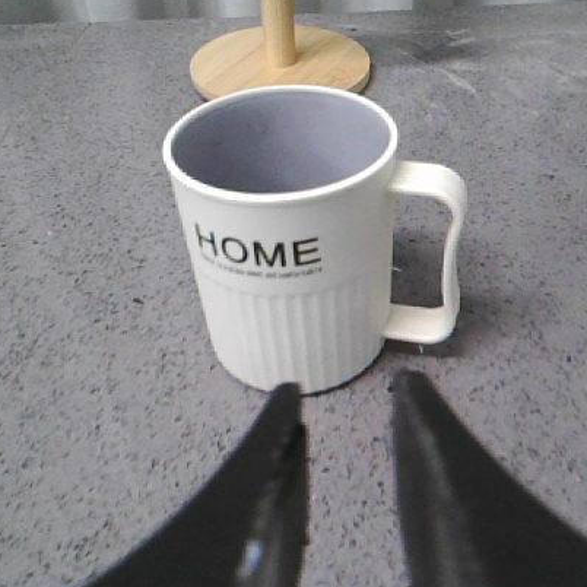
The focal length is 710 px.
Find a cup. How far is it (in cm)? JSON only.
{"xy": [291, 243], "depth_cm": 22.3}
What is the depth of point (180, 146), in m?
0.25
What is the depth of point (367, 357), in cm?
27.9
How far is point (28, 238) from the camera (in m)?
0.36
